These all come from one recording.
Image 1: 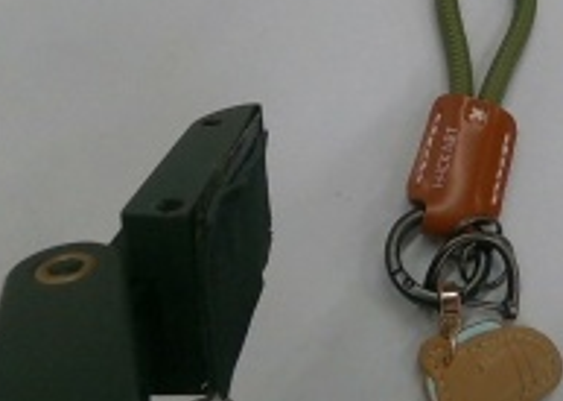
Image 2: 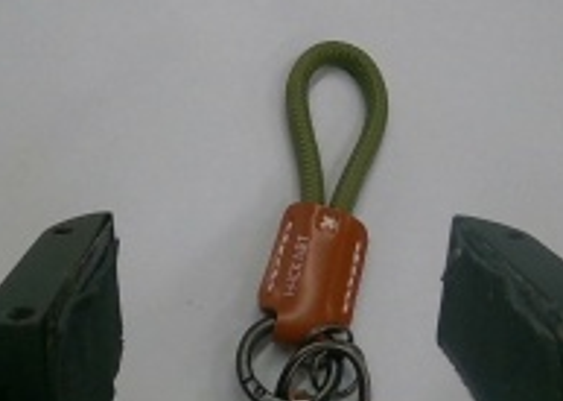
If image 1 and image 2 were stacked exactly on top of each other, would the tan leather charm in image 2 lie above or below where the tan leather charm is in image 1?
below

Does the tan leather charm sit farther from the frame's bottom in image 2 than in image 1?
no

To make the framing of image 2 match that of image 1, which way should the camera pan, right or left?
left

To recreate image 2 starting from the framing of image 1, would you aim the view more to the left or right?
right

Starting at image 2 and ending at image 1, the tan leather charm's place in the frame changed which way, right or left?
right

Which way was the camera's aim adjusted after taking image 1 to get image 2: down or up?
up

